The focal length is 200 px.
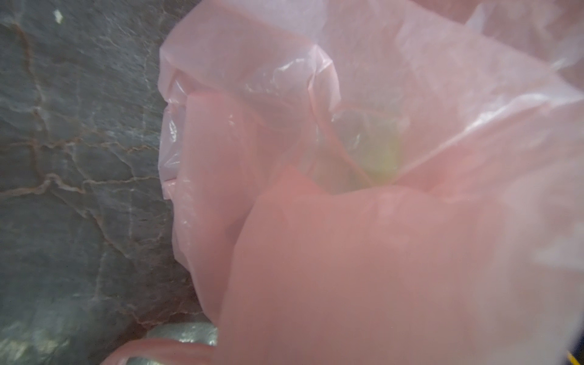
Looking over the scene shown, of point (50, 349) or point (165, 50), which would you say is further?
point (165, 50)

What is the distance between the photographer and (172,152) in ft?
0.374

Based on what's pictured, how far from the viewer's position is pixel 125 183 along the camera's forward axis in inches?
4.09

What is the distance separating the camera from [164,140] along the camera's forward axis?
0.371 feet

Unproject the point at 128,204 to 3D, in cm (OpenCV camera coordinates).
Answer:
(-8.2, 1.1, 10.4)

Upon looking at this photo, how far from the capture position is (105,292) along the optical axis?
3.80 inches

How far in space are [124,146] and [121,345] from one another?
0.090 m

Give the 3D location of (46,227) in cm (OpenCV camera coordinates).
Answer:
(-10.6, 1.9, 8.9)

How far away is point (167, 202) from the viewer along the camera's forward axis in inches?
4.40

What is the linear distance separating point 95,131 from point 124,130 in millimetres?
11

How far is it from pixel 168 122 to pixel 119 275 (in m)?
0.077

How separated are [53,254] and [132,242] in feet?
0.091

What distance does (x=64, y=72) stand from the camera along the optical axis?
0.316ft

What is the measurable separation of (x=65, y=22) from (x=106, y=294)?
123 millimetres

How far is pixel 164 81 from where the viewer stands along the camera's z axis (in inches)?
4.56

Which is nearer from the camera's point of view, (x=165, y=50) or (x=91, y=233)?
(x=91, y=233)

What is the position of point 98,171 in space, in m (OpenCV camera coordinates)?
(-0.093, -0.005, 0.099)

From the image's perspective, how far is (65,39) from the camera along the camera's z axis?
0.320 feet

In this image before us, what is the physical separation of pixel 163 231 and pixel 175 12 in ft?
0.392

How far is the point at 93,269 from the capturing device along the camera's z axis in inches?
3.75
